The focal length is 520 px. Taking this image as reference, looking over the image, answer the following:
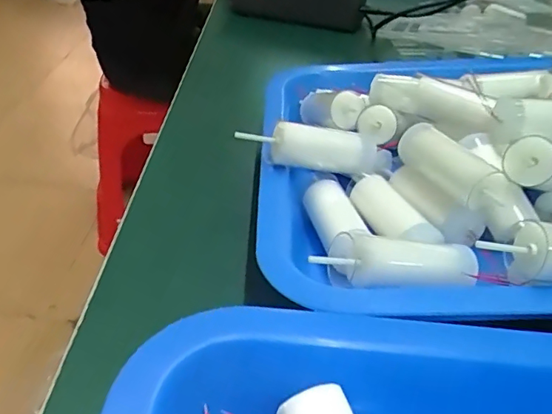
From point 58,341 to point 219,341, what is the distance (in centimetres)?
111.6

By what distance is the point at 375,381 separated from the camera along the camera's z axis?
6.24 inches

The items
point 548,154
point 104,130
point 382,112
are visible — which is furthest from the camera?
point 104,130

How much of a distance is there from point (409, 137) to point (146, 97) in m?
0.885

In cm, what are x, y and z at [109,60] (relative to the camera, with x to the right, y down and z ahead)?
(-33.4, -29.4, 104.0)

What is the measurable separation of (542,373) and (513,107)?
0.124 m

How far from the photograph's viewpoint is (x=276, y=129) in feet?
0.785

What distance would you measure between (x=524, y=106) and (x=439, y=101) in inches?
1.80

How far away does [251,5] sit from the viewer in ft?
1.816

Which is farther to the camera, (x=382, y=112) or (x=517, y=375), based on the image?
(x=382, y=112)

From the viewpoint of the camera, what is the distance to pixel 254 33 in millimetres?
516

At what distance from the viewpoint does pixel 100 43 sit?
40.60 inches

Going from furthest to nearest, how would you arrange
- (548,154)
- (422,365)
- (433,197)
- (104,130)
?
(104,130) → (433,197) → (548,154) → (422,365)

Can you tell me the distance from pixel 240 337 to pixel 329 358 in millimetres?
28

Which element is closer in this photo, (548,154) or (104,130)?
(548,154)

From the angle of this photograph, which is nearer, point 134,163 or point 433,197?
point 433,197

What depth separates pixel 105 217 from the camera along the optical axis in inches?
50.21

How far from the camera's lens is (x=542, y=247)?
176 mm

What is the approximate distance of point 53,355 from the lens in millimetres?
1136

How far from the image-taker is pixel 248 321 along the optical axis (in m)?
0.162

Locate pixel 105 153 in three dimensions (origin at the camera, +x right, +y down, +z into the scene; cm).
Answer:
(-39.4, -12.4, 119.7)

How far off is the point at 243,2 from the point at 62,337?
88.4 cm

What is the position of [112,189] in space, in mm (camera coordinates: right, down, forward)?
(-389, -41, 1230)
